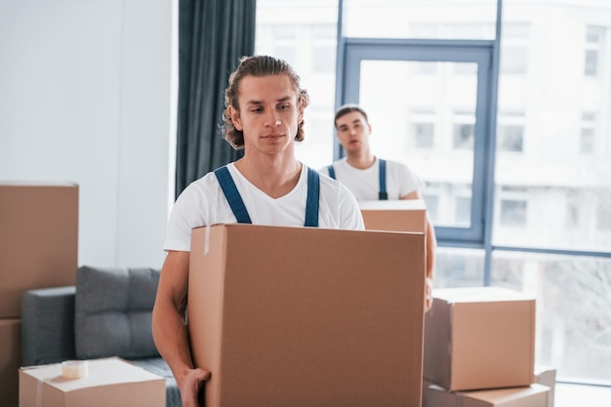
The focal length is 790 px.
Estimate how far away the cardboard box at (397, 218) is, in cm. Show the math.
Edges: (362, 217), (426, 215)
True span ≈ 25.0 cm
Span in the image = √((426 − 362)² + (217 − 215)²) = 64 px
Depth = focal length × true span ÷ span in the image = 790 × 25.0 ÷ 64 = 308.6 cm
